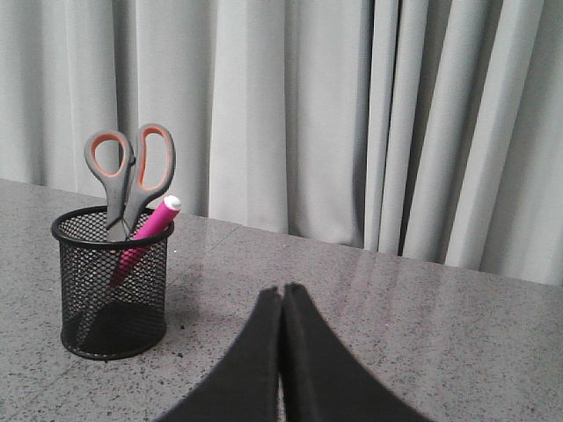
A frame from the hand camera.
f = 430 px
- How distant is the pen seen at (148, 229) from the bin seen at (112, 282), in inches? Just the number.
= 2
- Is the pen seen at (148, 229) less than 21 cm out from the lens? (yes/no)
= No
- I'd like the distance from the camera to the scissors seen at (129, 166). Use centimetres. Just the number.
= 38
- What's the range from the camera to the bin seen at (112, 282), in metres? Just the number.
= 0.32
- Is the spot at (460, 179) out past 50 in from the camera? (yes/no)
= No
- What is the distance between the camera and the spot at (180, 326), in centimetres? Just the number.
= 38
